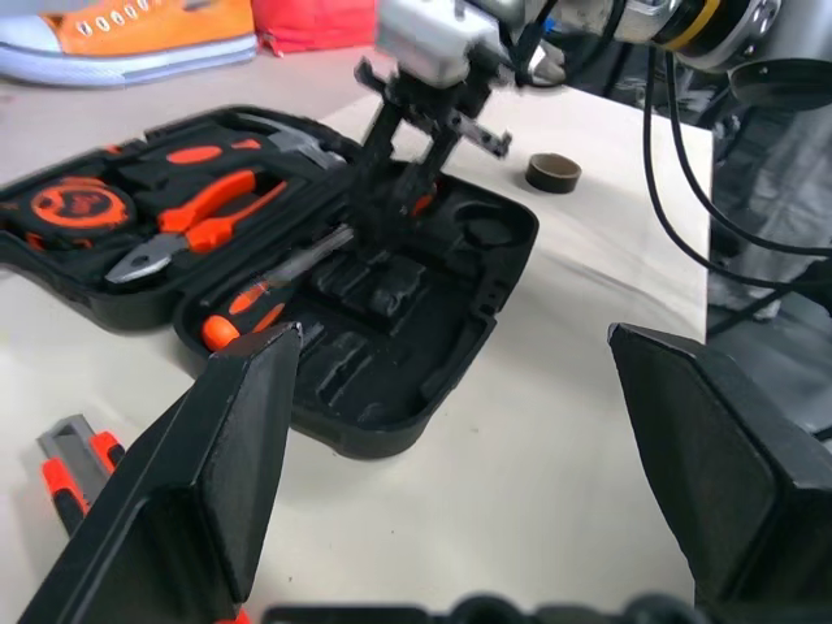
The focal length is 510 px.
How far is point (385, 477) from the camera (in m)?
0.22
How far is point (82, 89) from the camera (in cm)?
45.7
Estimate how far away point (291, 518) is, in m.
0.20
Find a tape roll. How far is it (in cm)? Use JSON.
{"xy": [555, 169], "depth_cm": 47.0}
